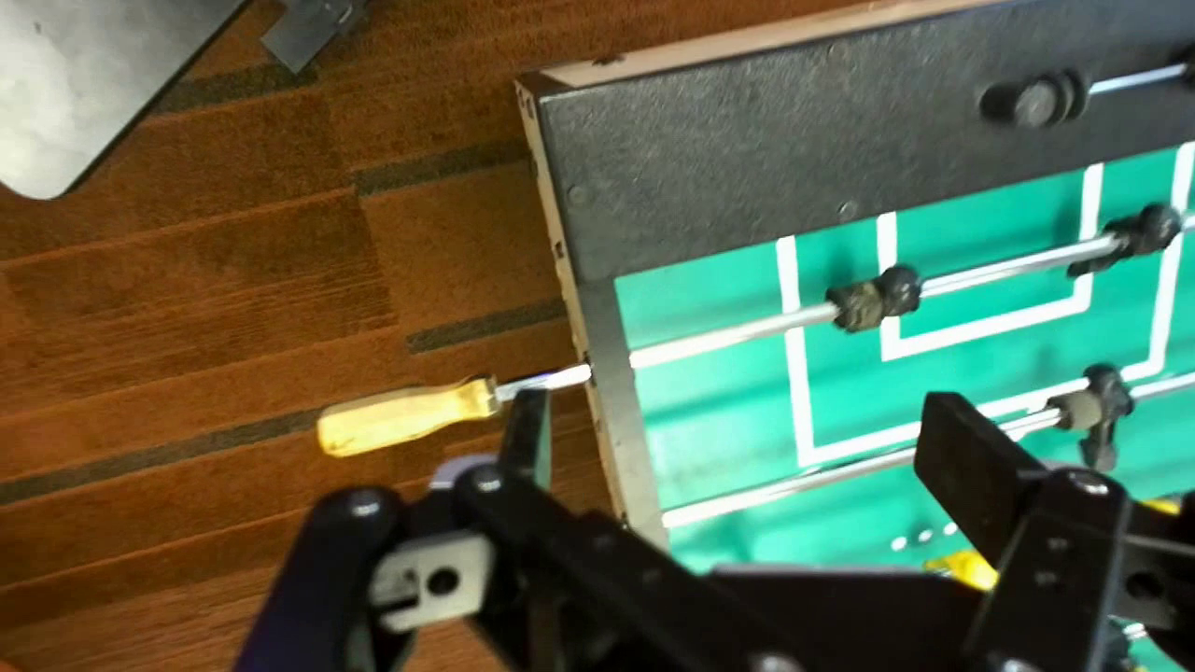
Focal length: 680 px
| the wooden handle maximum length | 5 inches |
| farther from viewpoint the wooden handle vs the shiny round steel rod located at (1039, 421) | The shiny round steel rod |
